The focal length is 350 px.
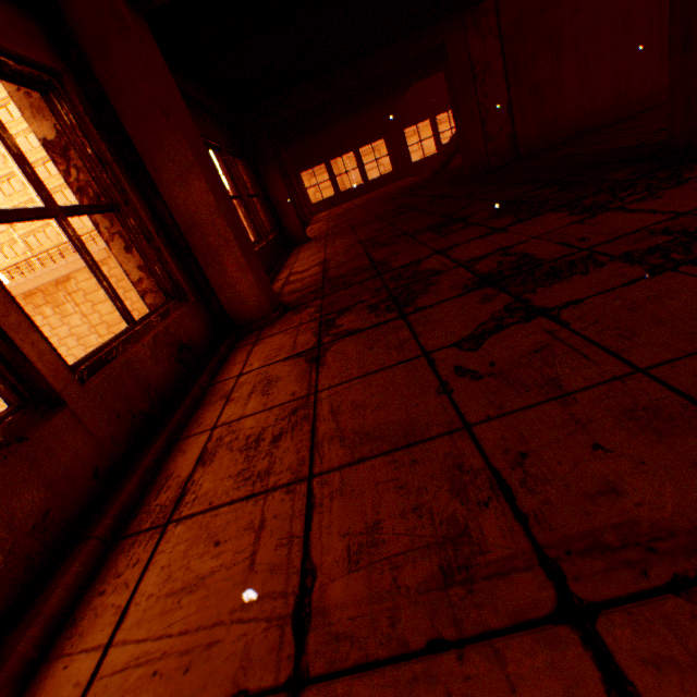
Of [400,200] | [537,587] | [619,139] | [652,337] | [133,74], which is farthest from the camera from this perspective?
[400,200]

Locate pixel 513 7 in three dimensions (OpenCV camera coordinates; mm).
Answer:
(2913, -6027, 6152)

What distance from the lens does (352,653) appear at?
71 centimetres

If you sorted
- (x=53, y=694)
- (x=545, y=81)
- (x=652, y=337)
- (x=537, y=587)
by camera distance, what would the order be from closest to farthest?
(x=537, y=587), (x=53, y=694), (x=652, y=337), (x=545, y=81)

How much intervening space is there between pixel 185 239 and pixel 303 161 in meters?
15.1

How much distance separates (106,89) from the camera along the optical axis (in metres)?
2.36

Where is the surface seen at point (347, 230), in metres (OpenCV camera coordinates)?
(-0.01, -2.38, 7.02)

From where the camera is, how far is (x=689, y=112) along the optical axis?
8.93 ft

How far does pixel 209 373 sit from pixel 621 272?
2407mm

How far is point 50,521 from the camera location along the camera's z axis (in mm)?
1225

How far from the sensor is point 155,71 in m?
2.34

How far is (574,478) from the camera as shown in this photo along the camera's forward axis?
33.9 inches

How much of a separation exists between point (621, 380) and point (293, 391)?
1.34m

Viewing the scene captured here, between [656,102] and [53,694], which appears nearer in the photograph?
[53,694]

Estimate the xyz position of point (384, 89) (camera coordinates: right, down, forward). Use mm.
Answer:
(1021, -7236, 9750)

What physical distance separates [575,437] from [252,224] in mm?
5783

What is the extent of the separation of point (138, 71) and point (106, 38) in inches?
9.2

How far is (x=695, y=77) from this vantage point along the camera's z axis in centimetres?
260

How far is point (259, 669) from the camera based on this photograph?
0.75 m

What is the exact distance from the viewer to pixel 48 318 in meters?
38.5

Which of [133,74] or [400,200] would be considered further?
[400,200]

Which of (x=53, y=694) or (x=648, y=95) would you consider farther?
(x=648, y=95)

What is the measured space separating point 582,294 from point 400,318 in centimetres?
93
